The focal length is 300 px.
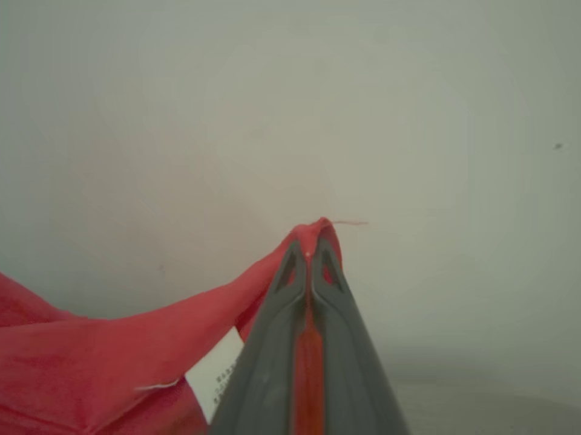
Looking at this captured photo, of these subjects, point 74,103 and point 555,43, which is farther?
point 74,103

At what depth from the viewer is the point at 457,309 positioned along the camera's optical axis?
1.075 ft

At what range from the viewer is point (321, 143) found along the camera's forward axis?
0.935 ft

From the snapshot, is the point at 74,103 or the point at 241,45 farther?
the point at 74,103

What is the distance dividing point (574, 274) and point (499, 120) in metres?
0.20

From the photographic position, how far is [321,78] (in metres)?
0.27

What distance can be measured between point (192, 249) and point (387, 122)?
0.812 ft

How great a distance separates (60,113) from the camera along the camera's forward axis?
1.028 ft

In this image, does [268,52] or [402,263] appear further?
[402,263]

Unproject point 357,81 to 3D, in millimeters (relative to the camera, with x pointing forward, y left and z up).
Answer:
(261, -58, 118)

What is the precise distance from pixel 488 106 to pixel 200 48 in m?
0.26

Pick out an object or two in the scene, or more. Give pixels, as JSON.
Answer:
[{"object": "garment", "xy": [54, 356]}]

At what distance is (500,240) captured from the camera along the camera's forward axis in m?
0.29

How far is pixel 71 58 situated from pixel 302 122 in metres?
0.22

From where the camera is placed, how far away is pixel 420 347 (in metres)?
0.35

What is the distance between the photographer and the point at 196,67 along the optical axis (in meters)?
0.28

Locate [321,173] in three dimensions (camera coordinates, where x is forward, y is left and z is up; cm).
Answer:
(29.5, -3.1, 4.3)

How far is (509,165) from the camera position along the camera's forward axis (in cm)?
26.4
